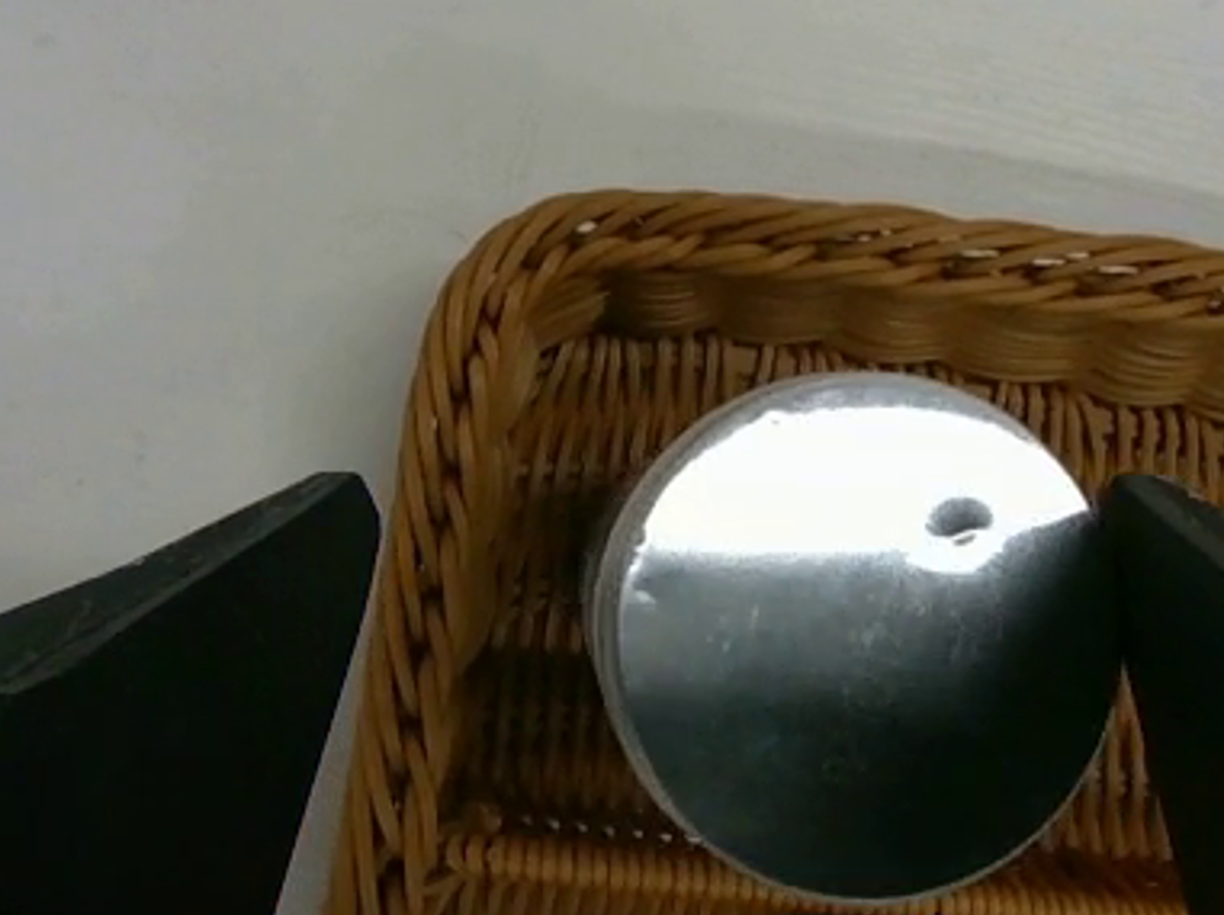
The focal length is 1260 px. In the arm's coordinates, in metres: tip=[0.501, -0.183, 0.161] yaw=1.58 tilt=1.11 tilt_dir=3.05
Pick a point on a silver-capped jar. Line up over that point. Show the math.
Silver-capped jar: at (849, 611)
Where the gripper would land: (733, 504)
Offset right in the image: about 0.011 m
Offset up in the image: about -0.012 m
Image right, in the arm's axes = (cos(yaw), sin(yaw)) = (cos(1.58), sin(1.58)) = (-0.009, 1.000)
Image up, in the arm's axes = (-sin(yaw), cos(yaw)) = (-1.000, -0.009)
Move = offset right * image right + offset up * image up = 0.011 * (-0.009, 1.000) + (-0.012) * (-1.000, -0.009) = (0.012, 0.011) m
Target = tip + move = (0.501, -0.183) + (0.012, 0.011) = (0.513, -0.172) m
Length of the move = sqrt(0.012^2 + 0.011^2) = 0.016 m
Lined up before the move (within 0.02 m)? 0.016 < 0.02, so yes
